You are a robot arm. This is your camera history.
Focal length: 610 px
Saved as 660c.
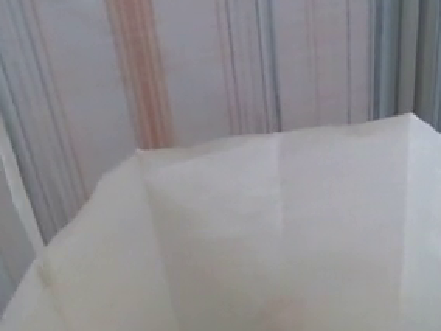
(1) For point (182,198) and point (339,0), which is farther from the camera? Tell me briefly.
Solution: Point (339,0), by depth.
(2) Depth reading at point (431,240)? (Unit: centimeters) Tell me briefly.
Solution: Somewhere near 24.5 centimeters.
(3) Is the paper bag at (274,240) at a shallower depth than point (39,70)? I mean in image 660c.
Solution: Yes
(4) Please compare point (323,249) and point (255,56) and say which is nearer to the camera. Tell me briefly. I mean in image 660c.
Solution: Looks like point (323,249).
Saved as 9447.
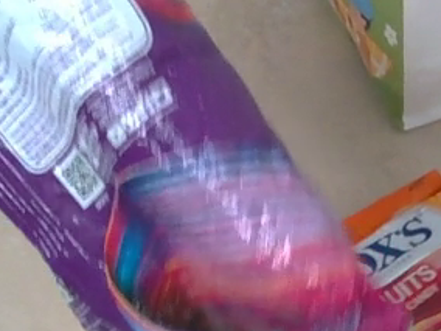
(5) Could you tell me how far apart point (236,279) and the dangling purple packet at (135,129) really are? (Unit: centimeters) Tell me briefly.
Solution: About 3.5 centimeters apart.
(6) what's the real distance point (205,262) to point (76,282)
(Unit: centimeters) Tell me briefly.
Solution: Somewhere around 6.0 centimeters.
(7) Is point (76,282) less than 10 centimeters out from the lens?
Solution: No
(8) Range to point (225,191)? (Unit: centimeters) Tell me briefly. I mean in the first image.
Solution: It's 25.3 centimeters away.
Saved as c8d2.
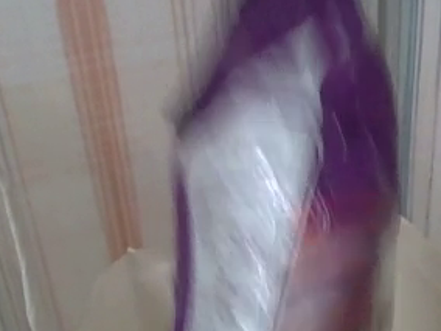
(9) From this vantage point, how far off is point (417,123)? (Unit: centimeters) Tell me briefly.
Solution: It's 55.7 centimeters away.
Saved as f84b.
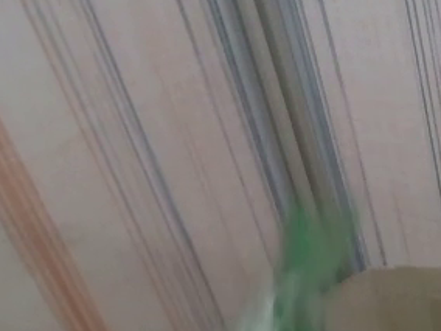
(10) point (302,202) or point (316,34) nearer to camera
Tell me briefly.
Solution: Point (316,34) is in front.
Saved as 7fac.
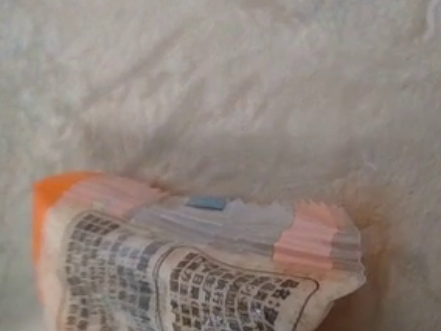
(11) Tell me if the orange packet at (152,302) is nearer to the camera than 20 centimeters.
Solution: Yes
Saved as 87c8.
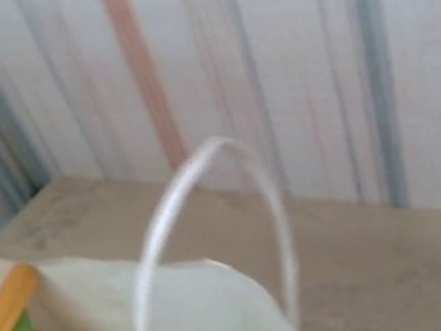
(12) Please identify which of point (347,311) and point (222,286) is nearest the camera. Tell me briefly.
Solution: Point (222,286) is closest.
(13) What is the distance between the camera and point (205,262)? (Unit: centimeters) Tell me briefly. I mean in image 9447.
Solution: Looks like 10.9 centimeters.
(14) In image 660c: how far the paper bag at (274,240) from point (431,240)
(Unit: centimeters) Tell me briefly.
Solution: approx 6.4 centimeters
